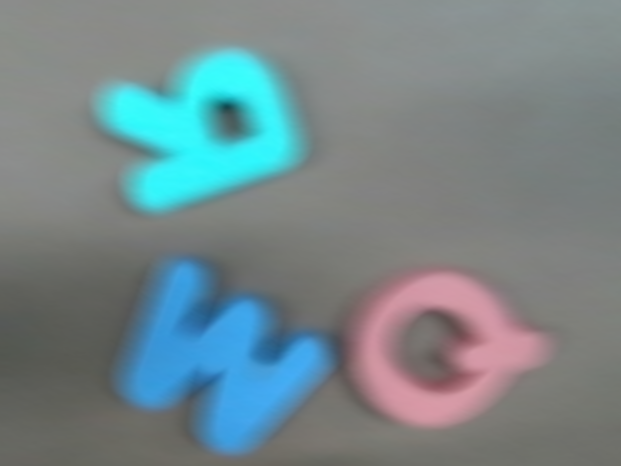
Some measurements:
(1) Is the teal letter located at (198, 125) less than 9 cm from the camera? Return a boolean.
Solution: False
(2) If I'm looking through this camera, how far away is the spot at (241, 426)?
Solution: 16.2 cm
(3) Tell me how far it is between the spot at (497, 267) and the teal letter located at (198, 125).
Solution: 6.9 cm
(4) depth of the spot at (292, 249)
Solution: 16.6 cm
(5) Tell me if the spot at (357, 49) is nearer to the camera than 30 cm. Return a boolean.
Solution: True
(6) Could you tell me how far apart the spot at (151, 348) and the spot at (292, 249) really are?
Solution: 3.6 cm
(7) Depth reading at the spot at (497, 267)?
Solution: 16.9 cm
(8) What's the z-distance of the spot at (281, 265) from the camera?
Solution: 16.6 cm
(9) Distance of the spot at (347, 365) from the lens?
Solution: 16.9 cm
